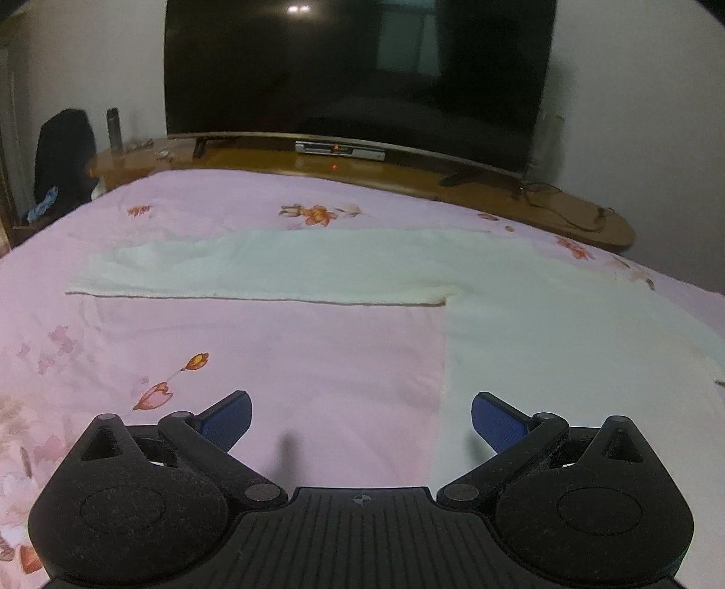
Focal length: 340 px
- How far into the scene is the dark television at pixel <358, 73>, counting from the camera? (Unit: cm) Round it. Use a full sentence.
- The dark television at pixel <358, 73> sits 73 cm from the camera.
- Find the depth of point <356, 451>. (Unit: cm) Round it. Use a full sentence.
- Along the camera's viewing axis, point <356, 451> is 18 cm out.
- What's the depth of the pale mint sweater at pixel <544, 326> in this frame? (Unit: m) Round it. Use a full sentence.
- The camera sees the pale mint sweater at pixel <544, 326> at a depth of 0.28 m.
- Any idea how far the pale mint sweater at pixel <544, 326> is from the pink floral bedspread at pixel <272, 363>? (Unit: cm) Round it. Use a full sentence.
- The pale mint sweater at pixel <544, 326> and the pink floral bedspread at pixel <272, 363> sit about 23 cm from each other.
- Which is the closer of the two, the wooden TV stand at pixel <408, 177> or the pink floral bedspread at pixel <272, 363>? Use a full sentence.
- When the wooden TV stand at pixel <408, 177> and the pink floral bedspread at pixel <272, 363> are compared by distance to the camera, the closer is the pink floral bedspread.
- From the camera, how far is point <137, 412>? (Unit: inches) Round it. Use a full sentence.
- Relative to the camera, point <137, 412> sits at a depth of 7 in.
